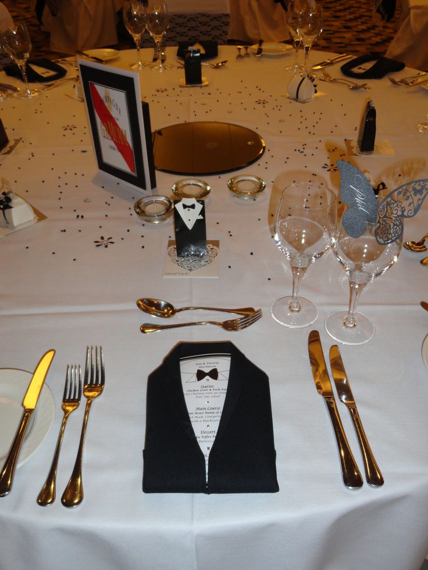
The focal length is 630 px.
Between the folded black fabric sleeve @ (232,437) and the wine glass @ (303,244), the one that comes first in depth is the folded black fabric sleeve.
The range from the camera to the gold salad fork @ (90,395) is 28.0 inches.
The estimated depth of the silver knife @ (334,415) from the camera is 26.9 inches.
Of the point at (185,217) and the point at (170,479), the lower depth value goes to the point at (170,479).
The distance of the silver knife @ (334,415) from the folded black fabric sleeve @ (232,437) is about 4.6 inches.
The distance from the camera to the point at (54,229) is 38.3 inches.
